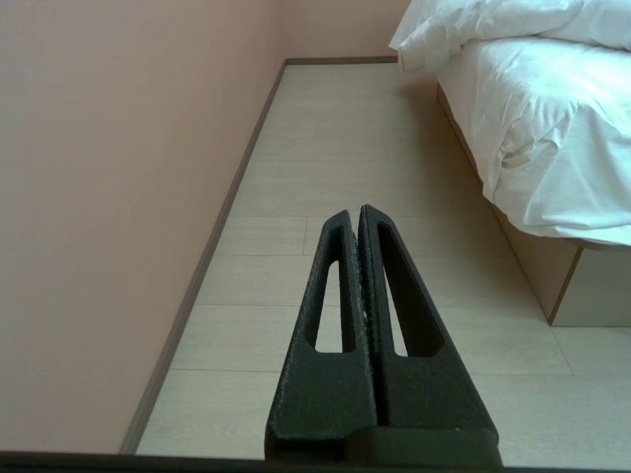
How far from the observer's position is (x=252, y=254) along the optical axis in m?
1.248

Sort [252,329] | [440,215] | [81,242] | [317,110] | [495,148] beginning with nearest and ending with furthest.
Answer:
[81,242]
[495,148]
[252,329]
[440,215]
[317,110]

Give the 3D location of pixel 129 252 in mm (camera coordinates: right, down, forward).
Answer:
(-341, 30, 787)

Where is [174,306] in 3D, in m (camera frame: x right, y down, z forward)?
(-0.326, 0.162, 0.993)

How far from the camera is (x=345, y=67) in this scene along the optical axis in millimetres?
2735

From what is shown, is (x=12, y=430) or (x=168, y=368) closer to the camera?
(x=12, y=430)

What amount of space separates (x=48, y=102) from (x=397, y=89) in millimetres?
2062

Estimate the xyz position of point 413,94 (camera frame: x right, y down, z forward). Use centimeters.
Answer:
(52.2, -76.0, 229.6)

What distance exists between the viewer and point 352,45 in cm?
279.2

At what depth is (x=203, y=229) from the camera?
1.192m

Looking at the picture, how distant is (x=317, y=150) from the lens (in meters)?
1.788

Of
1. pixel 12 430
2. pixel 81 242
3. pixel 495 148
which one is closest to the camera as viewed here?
pixel 12 430

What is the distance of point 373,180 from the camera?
1559mm

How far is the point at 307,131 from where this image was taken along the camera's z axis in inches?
76.50

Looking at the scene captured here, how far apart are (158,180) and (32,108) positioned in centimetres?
37.6

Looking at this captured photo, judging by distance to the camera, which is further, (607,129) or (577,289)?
(577,289)

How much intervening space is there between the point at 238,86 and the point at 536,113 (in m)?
1.164

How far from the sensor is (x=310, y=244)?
1276mm

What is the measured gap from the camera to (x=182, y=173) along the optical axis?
41.50 inches

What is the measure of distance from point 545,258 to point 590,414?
0.343 metres

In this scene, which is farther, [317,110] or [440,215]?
[317,110]

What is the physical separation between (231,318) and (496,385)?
617 millimetres

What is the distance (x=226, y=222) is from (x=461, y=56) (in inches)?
32.70
